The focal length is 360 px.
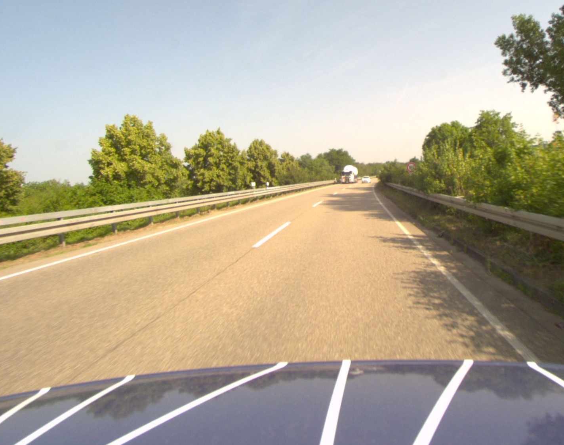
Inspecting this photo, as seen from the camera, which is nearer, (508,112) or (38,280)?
(38,280)

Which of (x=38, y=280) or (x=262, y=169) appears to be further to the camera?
(x=262, y=169)

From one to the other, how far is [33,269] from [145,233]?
17.6 feet

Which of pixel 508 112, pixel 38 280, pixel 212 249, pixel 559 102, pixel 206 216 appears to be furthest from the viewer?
pixel 508 112

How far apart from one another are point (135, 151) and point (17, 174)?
38.4 ft

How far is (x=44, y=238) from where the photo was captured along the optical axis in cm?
960

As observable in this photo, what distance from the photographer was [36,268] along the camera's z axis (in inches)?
336

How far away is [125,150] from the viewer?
100 ft

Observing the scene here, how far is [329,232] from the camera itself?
35.8 ft

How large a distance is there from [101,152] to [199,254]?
25.1m

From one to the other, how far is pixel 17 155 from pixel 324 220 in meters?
16.6

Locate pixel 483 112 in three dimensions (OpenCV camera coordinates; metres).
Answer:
(31.60, -17.08, 50.14)

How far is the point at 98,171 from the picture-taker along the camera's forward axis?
31.6 m

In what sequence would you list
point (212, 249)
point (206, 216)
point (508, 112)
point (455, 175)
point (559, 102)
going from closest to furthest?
1. point (212, 249)
2. point (455, 175)
3. point (206, 216)
4. point (559, 102)
5. point (508, 112)

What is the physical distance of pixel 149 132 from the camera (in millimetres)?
31933

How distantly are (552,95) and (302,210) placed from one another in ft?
97.8

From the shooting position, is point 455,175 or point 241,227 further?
point 241,227

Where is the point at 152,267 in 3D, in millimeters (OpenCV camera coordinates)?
(-2441, 830, 7909)

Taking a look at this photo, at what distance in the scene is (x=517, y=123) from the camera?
159 feet

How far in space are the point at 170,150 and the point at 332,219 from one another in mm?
25452

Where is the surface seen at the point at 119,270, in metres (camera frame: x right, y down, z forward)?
(-3.00, 0.87, 7.82)

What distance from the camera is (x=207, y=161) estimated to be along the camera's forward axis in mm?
46479

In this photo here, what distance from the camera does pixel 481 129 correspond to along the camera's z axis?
4820cm
